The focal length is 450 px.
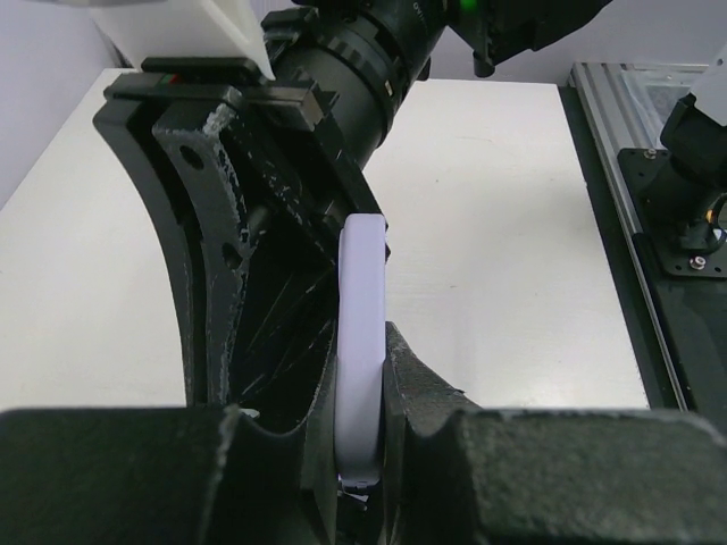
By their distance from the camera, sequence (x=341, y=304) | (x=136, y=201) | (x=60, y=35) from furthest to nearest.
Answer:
1. (x=60, y=35)
2. (x=136, y=201)
3. (x=341, y=304)

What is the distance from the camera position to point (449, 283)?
46.3 cm

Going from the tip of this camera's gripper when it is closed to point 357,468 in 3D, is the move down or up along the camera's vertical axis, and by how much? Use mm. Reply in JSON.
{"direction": "down", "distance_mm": 27}

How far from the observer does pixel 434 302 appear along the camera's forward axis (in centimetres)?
44.9

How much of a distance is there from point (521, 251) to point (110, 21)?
0.44 m

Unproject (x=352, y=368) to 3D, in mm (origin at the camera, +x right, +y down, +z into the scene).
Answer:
(-3, 22, 109)

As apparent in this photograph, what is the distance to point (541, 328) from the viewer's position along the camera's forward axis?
43.2 cm

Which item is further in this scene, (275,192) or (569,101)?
(569,101)

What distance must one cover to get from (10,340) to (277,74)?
1.434ft

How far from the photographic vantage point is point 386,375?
9.8 cm

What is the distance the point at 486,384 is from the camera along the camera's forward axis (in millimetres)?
400

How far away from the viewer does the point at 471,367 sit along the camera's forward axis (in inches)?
16.14

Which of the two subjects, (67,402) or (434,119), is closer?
(67,402)

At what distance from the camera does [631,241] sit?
490mm

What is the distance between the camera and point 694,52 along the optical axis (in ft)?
2.18

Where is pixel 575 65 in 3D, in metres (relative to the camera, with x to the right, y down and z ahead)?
(0.326, -0.334, 0.686)

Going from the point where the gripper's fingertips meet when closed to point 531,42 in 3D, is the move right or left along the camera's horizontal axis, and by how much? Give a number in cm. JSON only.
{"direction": "right", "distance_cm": 7.2}

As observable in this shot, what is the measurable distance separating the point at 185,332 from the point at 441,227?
0.38 m

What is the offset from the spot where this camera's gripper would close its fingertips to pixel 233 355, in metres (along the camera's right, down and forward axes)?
(-0.045, 0.010, 0.007)

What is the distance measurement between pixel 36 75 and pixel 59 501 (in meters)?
0.74

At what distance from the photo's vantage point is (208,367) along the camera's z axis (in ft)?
0.55

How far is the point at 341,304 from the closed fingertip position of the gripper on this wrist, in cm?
3.4

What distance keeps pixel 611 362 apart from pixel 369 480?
38.0 centimetres

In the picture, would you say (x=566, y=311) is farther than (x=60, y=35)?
No

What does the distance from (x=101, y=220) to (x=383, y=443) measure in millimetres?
524

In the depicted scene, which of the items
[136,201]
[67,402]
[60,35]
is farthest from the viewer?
[60,35]

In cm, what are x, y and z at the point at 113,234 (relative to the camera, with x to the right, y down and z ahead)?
(-28.7, -5.1, 50.2)
